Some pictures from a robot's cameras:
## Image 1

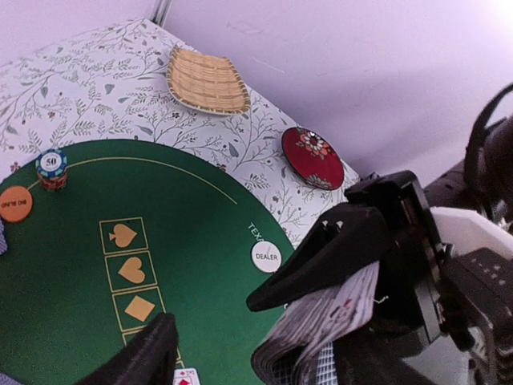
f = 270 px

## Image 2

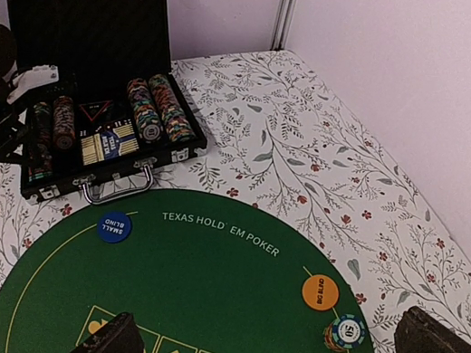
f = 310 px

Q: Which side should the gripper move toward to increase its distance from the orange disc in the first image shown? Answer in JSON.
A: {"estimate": "right"}
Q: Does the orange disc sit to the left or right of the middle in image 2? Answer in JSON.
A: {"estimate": "right"}
